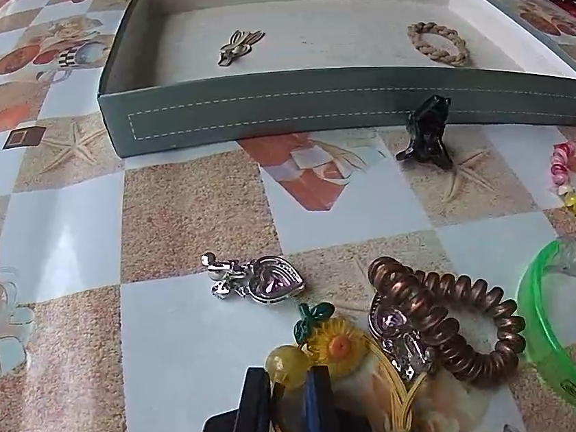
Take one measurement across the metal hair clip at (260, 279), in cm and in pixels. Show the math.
Actual size ≈ 3.3 cm
Edges: (210, 277), (303, 281)
Apparent size = √((303 − 210)² + (281 − 277)²) = 93 px
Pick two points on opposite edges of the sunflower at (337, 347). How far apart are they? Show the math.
Actual size ≈ 1.8 cm
Edges: (315, 329), (359, 365)
Apparent size = √((359 − 315)² + (365 − 329)²) = 57 px
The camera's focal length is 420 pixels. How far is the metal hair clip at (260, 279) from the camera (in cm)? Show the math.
Depth = focal length × actual size ÷ apparent size = 420 × 3.3 ÷ 93 = 14.9 cm
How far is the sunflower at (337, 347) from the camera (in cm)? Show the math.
Depth = focal length × actual size ÷ apparent size = 420 × 1.8 ÷ 57 = 13.3 cm
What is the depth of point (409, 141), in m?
0.19
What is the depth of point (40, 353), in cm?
13.5
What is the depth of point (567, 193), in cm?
17.6
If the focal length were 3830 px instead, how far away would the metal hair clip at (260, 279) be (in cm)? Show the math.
Depth = focal length × actual size ÷ apparent size = 3830 × 3.3 ÷ 93 = 135.9 cm
